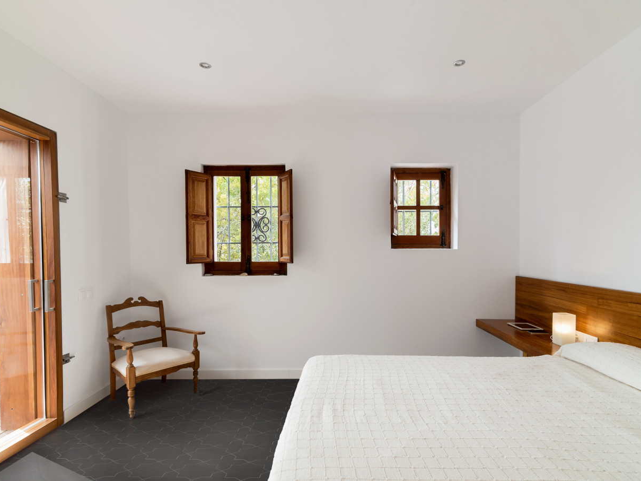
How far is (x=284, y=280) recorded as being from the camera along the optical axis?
3758mm

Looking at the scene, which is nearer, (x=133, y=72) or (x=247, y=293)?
(x=133, y=72)

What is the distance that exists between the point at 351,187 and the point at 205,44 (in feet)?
6.38

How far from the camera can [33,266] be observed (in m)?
2.56

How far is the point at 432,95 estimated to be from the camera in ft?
10.9

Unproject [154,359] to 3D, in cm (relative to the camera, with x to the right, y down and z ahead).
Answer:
(-145, 104, 300)

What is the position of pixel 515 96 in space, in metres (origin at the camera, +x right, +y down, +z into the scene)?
(1.83, -1.36, 3.38)

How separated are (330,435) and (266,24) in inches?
91.5

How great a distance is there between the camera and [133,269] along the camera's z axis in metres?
3.68

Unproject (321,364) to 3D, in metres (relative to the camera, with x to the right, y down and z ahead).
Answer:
(0.00, 0.80, 2.25)

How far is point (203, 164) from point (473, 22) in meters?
2.73

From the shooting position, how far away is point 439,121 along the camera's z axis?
3.80m

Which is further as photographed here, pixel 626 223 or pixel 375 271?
pixel 375 271

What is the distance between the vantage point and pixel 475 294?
3826 millimetres

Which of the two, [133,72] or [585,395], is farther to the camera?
[133,72]

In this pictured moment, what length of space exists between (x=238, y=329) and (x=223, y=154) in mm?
1887

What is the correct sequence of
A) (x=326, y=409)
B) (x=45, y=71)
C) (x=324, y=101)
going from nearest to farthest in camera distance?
(x=326, y=409)
(x=45, y=71)
(x=324, y=101)

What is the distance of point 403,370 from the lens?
7.03 feet

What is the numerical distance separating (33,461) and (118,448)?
50 centimetres

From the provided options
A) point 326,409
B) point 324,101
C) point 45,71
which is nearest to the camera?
point 326,409

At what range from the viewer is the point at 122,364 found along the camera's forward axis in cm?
298

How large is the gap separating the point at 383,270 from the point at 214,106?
7.96ft

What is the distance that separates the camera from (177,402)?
312 centimetres
